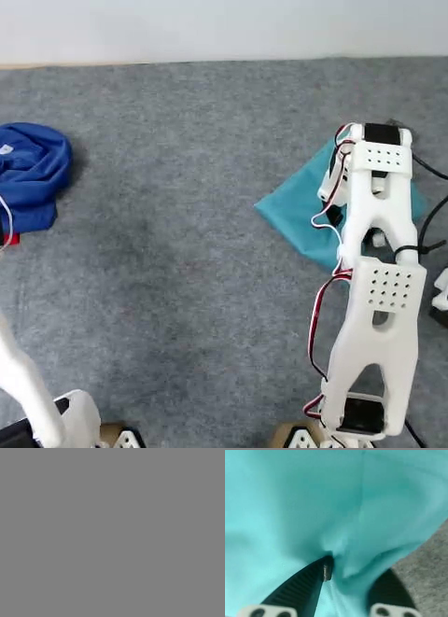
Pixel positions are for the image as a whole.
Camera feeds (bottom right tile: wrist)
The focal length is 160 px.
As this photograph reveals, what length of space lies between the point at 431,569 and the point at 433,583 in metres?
0.017

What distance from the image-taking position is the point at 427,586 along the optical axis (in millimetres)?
128

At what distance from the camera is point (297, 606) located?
8.0cm

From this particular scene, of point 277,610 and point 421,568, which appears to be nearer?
point 277,610

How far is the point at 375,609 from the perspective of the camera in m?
0.075

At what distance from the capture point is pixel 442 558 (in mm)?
113

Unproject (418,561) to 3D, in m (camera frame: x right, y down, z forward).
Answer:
(0.057, 0.020, 0.114)

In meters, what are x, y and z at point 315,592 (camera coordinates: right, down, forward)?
(-0.015, 0.036, 0.097)

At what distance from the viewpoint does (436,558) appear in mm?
113

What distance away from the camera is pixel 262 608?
2.80 inches

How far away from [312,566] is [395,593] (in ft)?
0.188

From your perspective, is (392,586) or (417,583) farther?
(417,583)

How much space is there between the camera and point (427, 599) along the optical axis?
0.136 m

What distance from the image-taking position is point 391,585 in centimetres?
9.4

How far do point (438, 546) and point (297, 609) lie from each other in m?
0.099

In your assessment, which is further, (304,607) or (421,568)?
(421,568)

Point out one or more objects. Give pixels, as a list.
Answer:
- teal shirt (295, 502)

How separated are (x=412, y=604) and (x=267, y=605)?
0.073 metres
